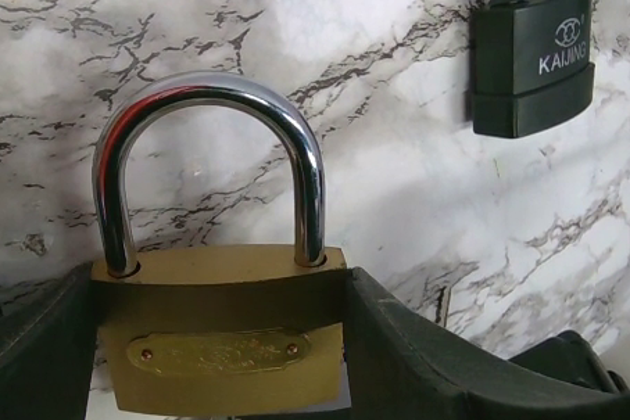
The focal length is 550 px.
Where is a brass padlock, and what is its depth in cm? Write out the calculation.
Position in the image: (215, 330)
Edge pixels: (104, 243), (322, 243)
Apparent size = 322 − 104 = 218 px
Actual size ≈ 5.4 cm
Distance from the camera = focal length × actual size ÷ apparent size = 550 × 5.4 ÷ 218 = 13.6 cm
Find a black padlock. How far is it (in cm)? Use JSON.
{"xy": [536, 70], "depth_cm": 19.8}
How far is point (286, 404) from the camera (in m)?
0.156
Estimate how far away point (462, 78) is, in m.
0.216
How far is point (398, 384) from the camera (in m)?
0.090
